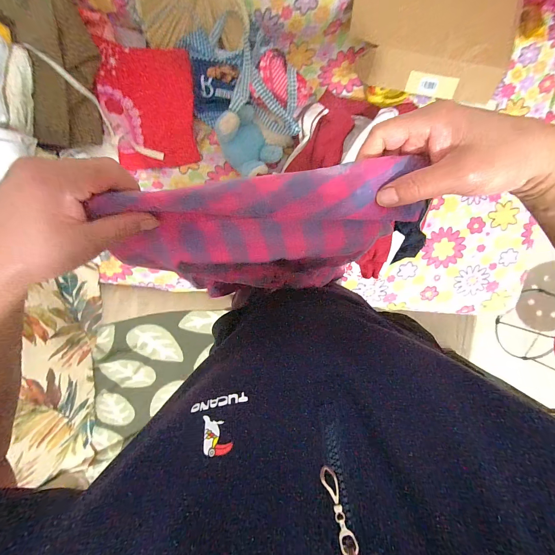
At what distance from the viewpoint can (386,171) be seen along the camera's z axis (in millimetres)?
204

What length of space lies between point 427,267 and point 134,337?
1024 mm

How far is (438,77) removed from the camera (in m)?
0.768

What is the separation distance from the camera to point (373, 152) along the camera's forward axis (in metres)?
0.207

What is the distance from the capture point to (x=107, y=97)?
30.21 inches

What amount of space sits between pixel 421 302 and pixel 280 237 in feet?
2.890

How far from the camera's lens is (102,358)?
0.936 meters

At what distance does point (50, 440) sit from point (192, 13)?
1274 mm

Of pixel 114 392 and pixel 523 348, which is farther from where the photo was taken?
pixel 523 348

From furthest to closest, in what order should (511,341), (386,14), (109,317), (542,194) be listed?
(511,341) > (109,317) > (386,14) > (542,194)

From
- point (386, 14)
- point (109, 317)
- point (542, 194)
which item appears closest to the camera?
point (542, 194)

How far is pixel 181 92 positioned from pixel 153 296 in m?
0.645

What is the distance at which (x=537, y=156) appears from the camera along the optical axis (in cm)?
17.7

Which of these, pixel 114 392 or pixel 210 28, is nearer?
pixel 210 28

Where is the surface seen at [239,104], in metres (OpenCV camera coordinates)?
(-0.102, -0.456, 0.728)

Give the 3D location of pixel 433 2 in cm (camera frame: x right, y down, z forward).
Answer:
(40.6, -71.5, 71.5)

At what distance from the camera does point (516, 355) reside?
4.498 feet

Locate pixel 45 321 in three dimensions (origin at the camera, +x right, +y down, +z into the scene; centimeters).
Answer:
(-65.6, 12.4, 77.9)

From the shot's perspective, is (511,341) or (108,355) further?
(511,341)

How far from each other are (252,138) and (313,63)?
33.5 centimetres

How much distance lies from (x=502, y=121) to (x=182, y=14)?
916 mm

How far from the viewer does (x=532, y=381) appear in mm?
1372

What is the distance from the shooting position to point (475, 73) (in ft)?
2.573
